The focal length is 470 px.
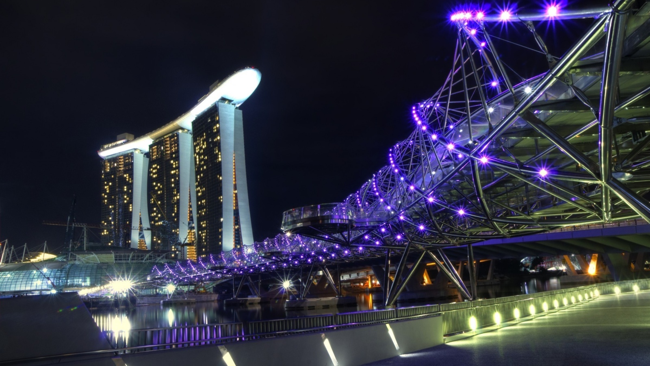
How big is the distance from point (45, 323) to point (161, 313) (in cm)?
5045

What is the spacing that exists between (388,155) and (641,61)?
19.8 m

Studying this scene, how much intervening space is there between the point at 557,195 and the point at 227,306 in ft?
233

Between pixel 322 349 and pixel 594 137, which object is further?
pixel 594 137

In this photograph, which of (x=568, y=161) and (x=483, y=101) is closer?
(x=483, y=101)

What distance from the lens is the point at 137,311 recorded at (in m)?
63.1

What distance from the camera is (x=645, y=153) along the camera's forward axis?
15695mm

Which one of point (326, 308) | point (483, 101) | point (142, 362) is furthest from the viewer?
point (326, 308)

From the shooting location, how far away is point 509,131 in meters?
14.3

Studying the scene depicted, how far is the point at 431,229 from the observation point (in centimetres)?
3195

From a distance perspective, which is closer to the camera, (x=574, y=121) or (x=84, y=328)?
(x=84, y=328)

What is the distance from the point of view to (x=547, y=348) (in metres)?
12.0

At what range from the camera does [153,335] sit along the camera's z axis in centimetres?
1270

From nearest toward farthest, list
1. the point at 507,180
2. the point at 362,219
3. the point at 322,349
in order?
the point at 322,349 → the point at 507,180 → the point at 362,219

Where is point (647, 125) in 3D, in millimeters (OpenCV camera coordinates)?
(8856, -1568, 12797)

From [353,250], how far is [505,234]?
29288 millimetres

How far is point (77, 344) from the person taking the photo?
7746 millimetres

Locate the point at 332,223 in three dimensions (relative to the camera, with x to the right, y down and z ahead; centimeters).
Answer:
(51, 274, 3184)

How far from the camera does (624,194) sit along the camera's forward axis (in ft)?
34.7

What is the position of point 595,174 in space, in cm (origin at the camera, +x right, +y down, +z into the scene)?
(642, -21, 1105)

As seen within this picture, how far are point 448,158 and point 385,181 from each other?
53.9ft

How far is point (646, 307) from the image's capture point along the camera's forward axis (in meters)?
23.1

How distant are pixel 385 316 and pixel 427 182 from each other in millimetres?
12422
